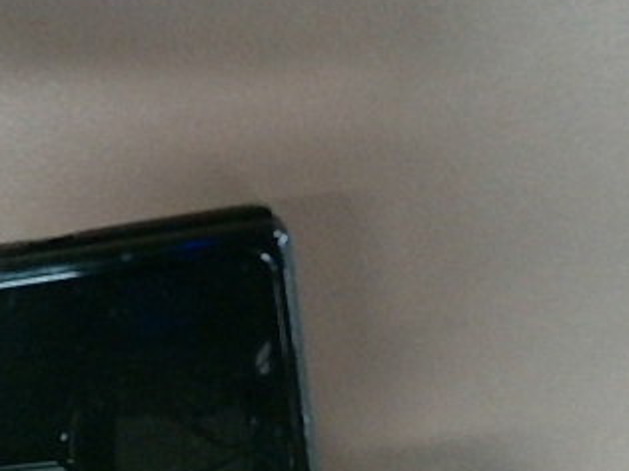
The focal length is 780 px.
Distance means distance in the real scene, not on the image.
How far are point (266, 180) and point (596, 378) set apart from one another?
72mm

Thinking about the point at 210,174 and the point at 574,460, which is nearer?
the point at 210,174

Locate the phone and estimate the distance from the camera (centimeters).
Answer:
(88, 384), 11.8 centimeters

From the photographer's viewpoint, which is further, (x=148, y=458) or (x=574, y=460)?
(x=574, y=460)

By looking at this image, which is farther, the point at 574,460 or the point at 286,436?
the point at 574,460

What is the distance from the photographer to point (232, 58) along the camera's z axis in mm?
112

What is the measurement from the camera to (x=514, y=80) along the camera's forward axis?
121 mm

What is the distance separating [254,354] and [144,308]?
19mm

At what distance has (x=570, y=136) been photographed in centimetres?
12.7

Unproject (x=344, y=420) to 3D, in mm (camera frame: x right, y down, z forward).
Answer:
(5, 33, 140)

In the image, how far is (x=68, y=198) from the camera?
116 millimetres

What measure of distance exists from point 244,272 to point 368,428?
1.74 inches

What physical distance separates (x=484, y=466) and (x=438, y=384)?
2.2cm

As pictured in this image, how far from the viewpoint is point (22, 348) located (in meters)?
0.114

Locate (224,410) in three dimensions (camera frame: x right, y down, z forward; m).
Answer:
(-0.015, 0.028, 0.124)

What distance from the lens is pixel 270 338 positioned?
12.0 centimetres

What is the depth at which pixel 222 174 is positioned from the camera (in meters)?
0.119

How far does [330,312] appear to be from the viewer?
0.430ft
